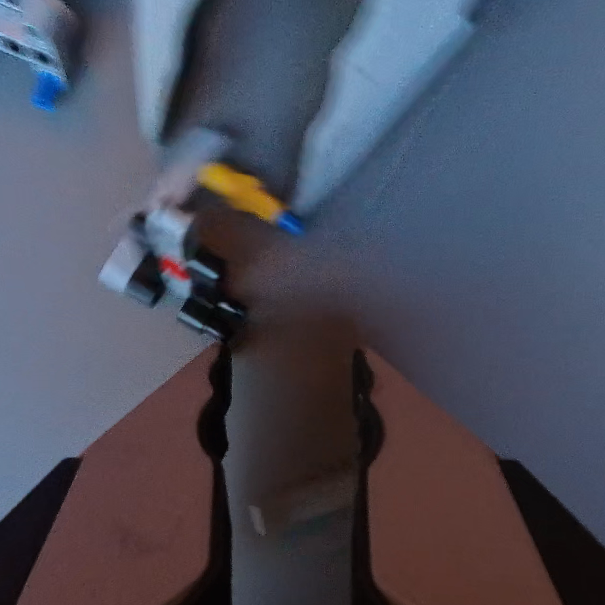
[request] For this image, is the camera closer to the short loose grey beam seen at (312, 505) or not, when compared with the spot at (518, 583)? True or false?
[reply] False
[request] How far into the scene is the spot at (330, 168), counting from the camera? [inches]
[reply] 6.1 inches
[request] the depth at the spot at (206, 322)? [inches]
[reply] 5.8 inches
[request] What distance is the spot at (571, 296) from the camera at? [inches]
[reply] 7.0 inches
[request] More than 9.7 inches between the camera and the spot at (117, 410)? True or false?
[reply] False
